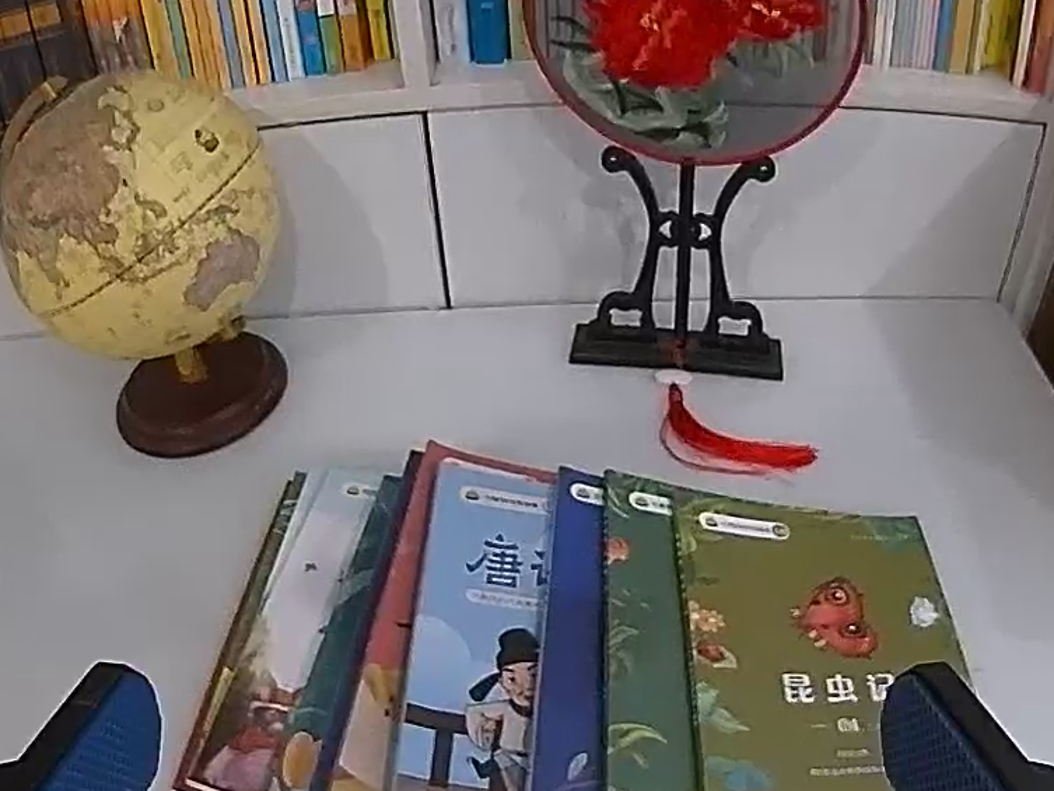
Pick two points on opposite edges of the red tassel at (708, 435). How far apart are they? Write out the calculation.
Actual size ≈ 9.0 cm
Edges: (663, 415), (784, 471)
Size in pixels = √((784 − 663)² + (471 − 415)²) = 133 px
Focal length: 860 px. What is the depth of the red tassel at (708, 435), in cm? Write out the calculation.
Depth = focal length × actual size / size in pixels = 860 × 9.0 / 133 = 58.2 cm
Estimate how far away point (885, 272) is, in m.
0.66
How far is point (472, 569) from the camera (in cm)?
44.1
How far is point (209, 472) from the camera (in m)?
0.57
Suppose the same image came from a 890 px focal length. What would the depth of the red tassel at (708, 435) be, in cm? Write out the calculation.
Depth = focal length × actual size / size in pixels = 890 × 9.0 / 133 = 60.2 cm
